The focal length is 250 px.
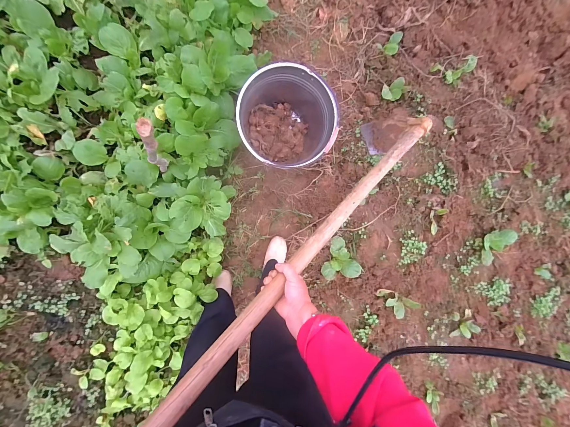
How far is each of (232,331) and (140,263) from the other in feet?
1.985

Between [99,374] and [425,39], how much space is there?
6.239ft

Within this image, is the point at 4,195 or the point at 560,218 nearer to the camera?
the point at 4,195

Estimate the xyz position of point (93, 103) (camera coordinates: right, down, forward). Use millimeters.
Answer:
(-639, -366, 846)

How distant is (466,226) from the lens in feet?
3.926

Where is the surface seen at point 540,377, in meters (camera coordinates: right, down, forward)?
(1.349, 0.870, 1.341)

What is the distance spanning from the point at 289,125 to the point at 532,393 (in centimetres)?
183.5

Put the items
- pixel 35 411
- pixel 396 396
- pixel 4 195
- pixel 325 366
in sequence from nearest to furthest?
pixel 396 396 < pixel 325 366 < pixel 4 195 < pixel 35 411

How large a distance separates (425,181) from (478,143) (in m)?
0.329

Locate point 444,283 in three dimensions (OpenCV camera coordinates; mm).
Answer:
(741, 326, 1182)

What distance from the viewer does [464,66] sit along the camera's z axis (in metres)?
1.108

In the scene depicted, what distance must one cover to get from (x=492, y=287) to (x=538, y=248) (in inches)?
13.72

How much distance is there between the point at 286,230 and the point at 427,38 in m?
1.046

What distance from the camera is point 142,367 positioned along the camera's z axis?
946mm

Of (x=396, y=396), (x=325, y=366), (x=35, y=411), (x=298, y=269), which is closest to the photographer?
(x=396, y=396)

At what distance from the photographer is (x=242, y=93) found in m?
0.805

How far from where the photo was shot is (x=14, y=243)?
2.737 feet

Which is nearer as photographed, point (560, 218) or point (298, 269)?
point (298, 269)

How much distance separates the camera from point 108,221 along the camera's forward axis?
2.731ft

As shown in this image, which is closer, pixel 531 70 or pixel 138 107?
pixel 138 107

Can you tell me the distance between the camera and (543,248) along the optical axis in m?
1.302

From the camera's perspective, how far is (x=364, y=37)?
1.078 m

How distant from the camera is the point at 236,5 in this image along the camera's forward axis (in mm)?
897
